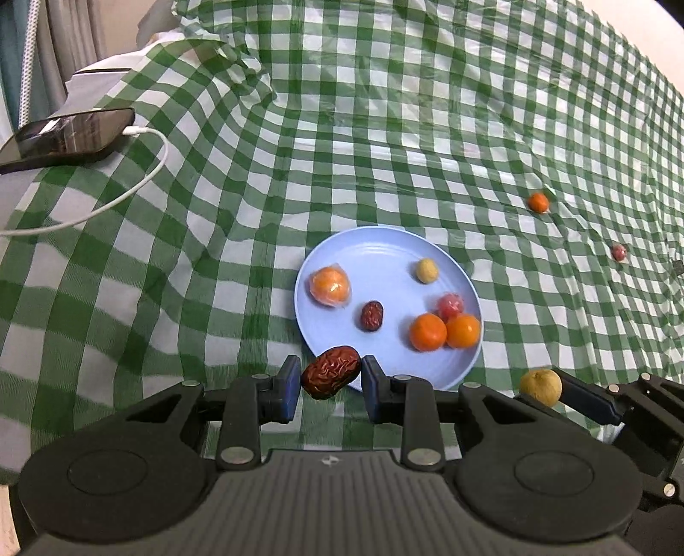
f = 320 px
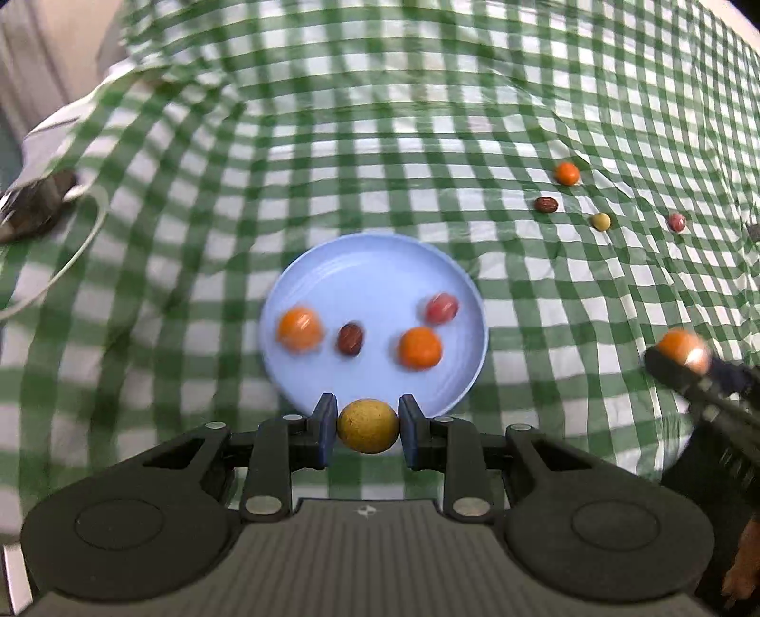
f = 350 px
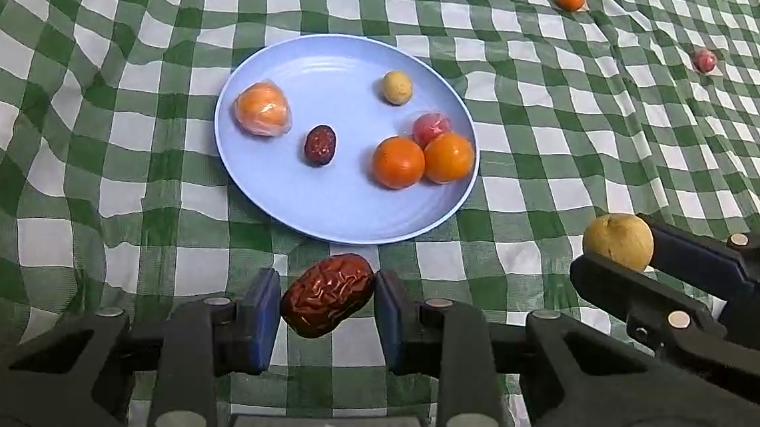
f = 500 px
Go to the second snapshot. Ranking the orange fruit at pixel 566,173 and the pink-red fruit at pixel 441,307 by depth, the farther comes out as the orange fruit.
